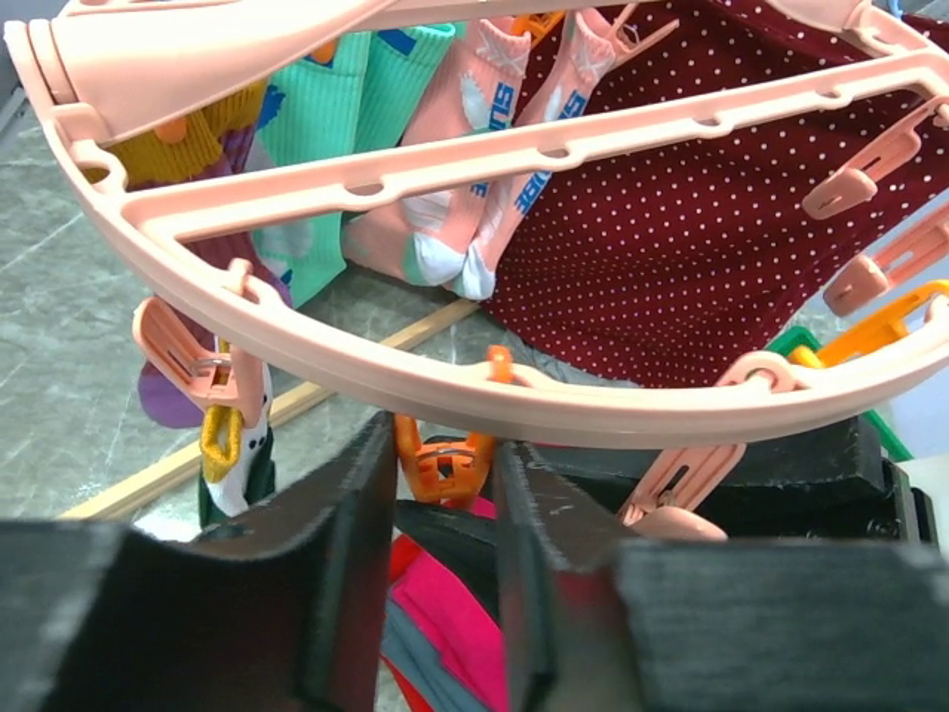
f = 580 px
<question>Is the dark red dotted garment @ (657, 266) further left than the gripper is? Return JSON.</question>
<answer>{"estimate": false}</answer>
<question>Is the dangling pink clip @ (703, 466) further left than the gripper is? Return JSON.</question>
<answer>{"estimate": false}</answer>
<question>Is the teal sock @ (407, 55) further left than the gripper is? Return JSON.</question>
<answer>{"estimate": true}</answer>
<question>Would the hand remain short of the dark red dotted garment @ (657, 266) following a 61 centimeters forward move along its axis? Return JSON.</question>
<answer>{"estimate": false}</answer>
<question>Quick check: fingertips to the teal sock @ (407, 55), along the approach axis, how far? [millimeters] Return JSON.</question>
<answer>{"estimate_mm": 301}</answer>
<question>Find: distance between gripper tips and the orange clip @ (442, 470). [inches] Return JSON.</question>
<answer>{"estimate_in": 0.4}</answer>
